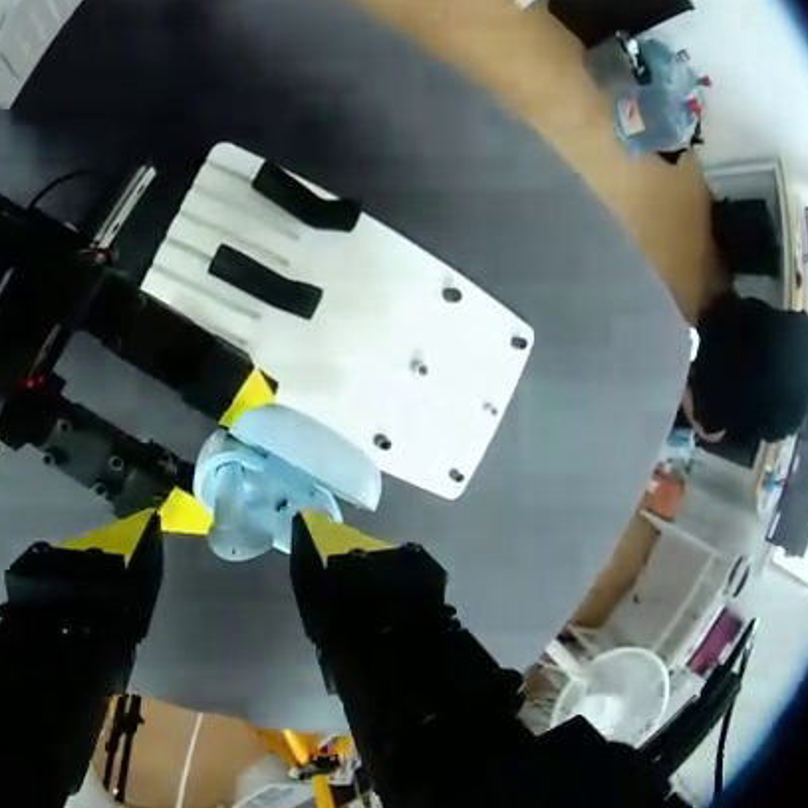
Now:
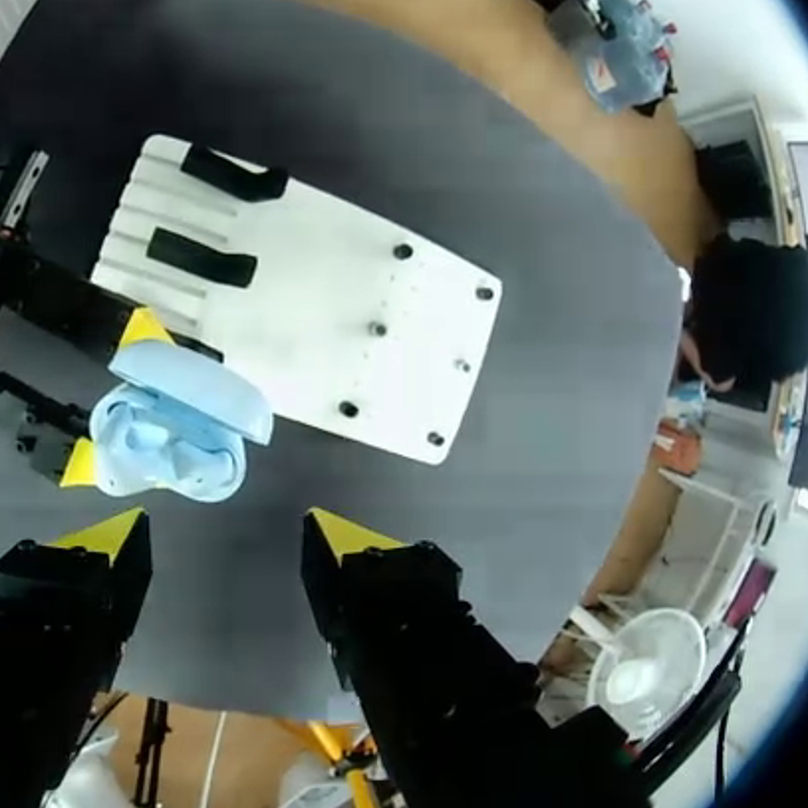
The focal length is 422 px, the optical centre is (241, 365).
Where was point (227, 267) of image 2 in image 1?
[290, 294]
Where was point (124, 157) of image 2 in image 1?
[186, 161]
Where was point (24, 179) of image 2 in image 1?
[128, 196]
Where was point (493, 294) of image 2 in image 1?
[526, 344]
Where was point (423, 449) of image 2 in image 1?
[444, 484]
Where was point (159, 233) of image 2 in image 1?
[224, 250]
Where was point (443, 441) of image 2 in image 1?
[462, 478]
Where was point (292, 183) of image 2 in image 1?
[363, 218]
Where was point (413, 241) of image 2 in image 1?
[462, 285]
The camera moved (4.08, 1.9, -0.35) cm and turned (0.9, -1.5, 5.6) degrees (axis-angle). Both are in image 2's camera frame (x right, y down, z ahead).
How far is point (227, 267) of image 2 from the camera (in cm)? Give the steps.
Same point in image 1: (290, 294)
Lens distortion: small
With the camera's turn undone = (290, 294) rotated by (-0.9, 1.5, -5.6) degrees = (294, 296)
Shift in x = 294 − 227 = 67 px
Pixels from centre = 294 − 241 = 53 px
Depth = (focal length × move right − pixels from centre × move ahead) / shift = (422 × 4.08 − 53 × (-0.35)) / 67 = (1721.76 − (-18.55)) / 67 = 1740.31 / 67 = 26.0 cm
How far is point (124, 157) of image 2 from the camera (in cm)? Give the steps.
Same point in image 1: (186, 161)
Lens distortion: too large to triangulate
Estimated depth ≈ 27.1 cm
